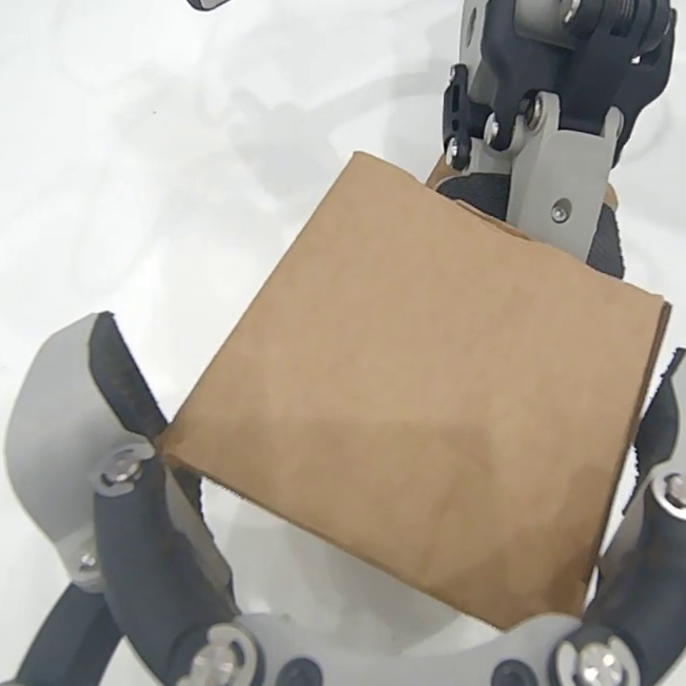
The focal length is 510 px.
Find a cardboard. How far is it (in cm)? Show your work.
Pixel: (431, 388)
Opposite edges: (253, 303), (616, 482)
Size in pixels = √((616 − 253)² + (482 − 303)²) = 405 px
Real size ≈ 8.1 cm
Depth = focal length × real size / size in pixels = 510 × 8.1 / 405 = 10.2 cm
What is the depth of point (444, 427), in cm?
9.9
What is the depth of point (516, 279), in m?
0.11
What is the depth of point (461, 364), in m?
0.10
